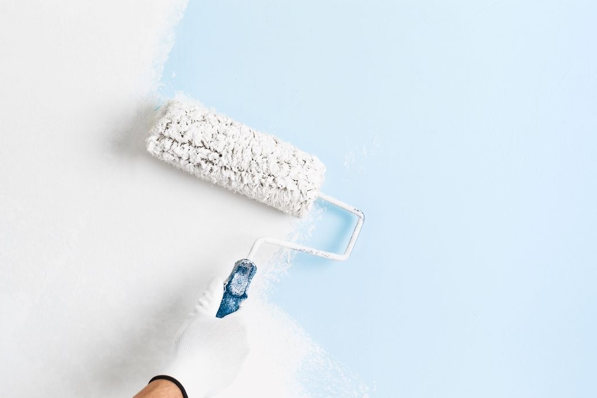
<question>I want to know how far the roller handle grip at (236, 287) is from the camera.</question>
<answer>approximately 0.842 m</answer>
<question>Please verify whether the lens is less than 2 m from the paint roller at (243, 175).</question>
<answer>yes</answer>
<question>Depth of the white glove at (208, 348) from the viewer?</question>
<answer>approximately 0.830 m</answer>
<question>Say the depth of point (74, 322).</question>
<answer>approximately 0.864 m</answer>
<question>So how far away from us is point (372, 96) in this picture?</question>
<answer>approximately 0.885 m</answer>
<question>How far do you reckon the white glove at (208, 348) is from point (183, 11)?</question>
<answer>approximately 0.396 m</answer>
<question>Could you work out the distance between the roller handle grip at (236, 287) and the paint roller at (243, 175)?</question>
<answer>approximately 0.129 m</answer>
